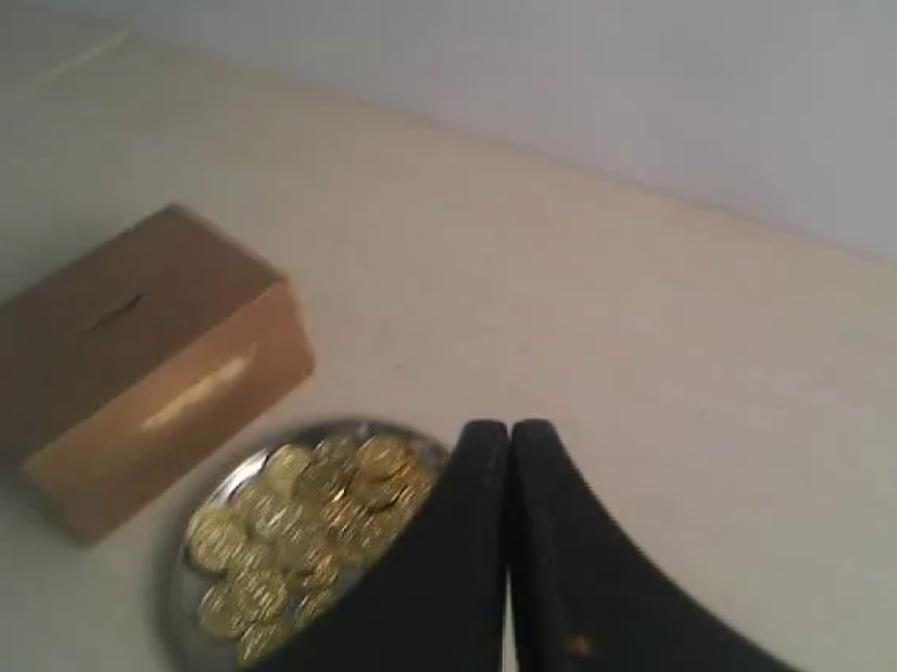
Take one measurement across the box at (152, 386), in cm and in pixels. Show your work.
Real span ≈ 17.2 cm
Edges: (59, 268), (207, 456)
Span in pixels = √((207 - 59)² + (456 - 268)²) = 239 px
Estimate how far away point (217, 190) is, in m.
0.778
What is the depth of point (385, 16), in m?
0.761
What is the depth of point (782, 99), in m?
0.592
